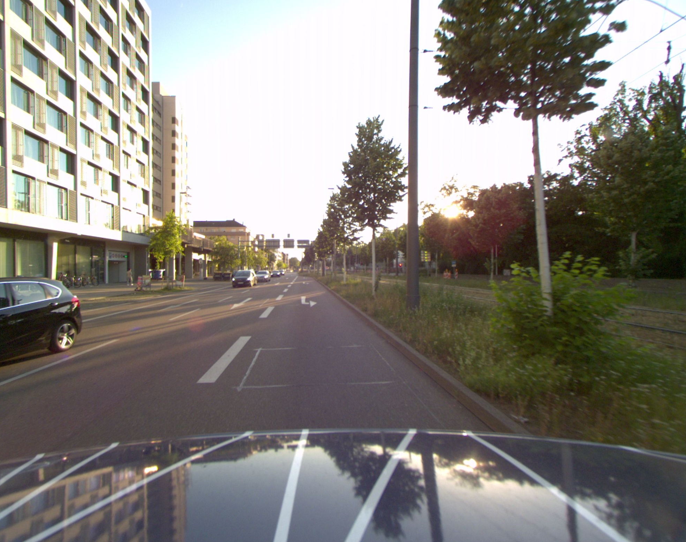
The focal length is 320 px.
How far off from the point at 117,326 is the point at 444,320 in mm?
9766

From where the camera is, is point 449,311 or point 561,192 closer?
point 449,311

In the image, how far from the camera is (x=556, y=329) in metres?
4.03

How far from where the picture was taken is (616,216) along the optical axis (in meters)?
14.8

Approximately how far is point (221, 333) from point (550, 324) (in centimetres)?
711

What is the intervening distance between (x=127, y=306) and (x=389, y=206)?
44.9 feet

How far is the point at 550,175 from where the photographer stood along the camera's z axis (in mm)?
35916

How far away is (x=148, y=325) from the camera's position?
9595 mm

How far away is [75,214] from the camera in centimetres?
2192

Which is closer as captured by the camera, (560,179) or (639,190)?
(639,190)

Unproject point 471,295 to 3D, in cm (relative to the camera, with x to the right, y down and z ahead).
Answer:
(631, 124, 1690)

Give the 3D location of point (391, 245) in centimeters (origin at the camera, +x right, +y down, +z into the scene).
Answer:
(754, -414, 5379)

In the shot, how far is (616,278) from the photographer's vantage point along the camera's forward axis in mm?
27899

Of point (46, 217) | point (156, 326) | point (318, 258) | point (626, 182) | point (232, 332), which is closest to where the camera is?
point (232, 332)

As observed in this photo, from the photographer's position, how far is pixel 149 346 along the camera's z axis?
22.1 ft

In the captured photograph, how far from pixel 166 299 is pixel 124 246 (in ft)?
64.1

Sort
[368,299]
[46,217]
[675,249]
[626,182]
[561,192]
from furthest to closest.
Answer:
1. [561,192]
2. [675,249]
3. [46,217]
4. [626,182]
5. [368,299]

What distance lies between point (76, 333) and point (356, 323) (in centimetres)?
691

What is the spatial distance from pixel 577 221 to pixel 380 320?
38745mm

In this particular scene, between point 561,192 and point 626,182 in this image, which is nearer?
point 626,182

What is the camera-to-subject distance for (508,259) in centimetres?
4150

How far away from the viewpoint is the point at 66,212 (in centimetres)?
2117

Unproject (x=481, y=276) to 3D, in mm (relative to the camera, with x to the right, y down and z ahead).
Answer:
(18908, 853, 47011)
